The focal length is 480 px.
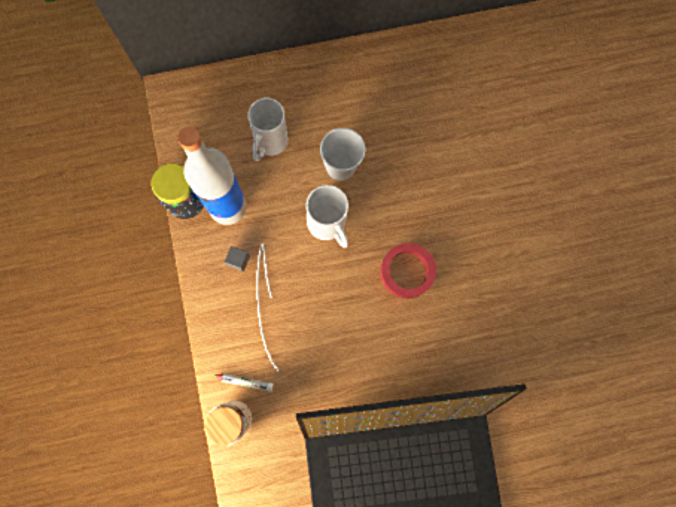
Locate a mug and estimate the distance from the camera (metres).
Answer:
(267, 118), 0.996 metres

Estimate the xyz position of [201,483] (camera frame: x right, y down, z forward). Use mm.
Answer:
(-471, 794, 1599)

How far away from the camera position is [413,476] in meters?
0.867

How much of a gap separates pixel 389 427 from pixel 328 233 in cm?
37.9

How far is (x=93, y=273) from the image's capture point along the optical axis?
1751 mm

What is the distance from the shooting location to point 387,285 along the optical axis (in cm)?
93.5

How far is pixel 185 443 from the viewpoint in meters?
1.627

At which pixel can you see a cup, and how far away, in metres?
(341, 152), 1.013 metres

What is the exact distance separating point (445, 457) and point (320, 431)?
0.806 ft

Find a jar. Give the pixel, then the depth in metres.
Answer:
(176,191), 0.878 metres

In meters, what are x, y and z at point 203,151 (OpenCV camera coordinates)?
(-0.199, -0.149, 0.722)

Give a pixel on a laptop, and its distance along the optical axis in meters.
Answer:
(404, 476), 0.865 meters

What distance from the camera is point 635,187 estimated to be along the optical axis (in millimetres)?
1028

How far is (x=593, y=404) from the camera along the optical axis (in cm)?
92.2

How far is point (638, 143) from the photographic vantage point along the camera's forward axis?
1.050 m

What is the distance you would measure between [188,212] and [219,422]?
40.2cm

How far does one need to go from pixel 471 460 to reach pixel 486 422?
0.243 ft

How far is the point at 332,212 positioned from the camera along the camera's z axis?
0.985m
